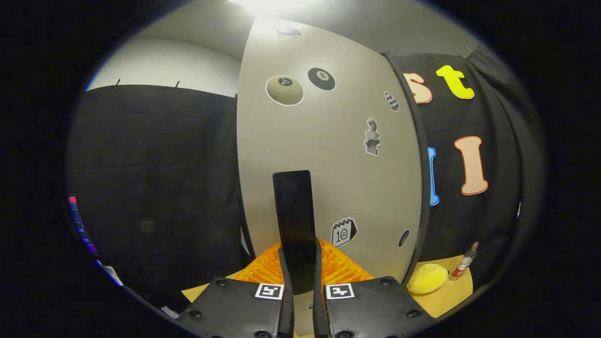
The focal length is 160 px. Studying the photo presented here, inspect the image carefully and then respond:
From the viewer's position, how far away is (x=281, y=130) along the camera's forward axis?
17.5 centimetres

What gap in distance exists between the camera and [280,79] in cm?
18.0

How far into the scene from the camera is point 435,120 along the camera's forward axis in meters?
0.488

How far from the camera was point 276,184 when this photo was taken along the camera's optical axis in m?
0.130

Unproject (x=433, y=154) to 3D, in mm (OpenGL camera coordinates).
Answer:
(549, 74, -514)

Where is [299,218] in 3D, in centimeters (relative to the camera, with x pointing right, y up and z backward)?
(-0.1, -4.7, -13.2)

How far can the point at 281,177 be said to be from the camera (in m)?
0.132

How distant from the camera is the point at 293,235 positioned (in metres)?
0.130

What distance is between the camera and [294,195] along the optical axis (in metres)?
0.133

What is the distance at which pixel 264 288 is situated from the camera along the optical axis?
0.218ft

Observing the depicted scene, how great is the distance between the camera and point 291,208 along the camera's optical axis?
0.430 feet
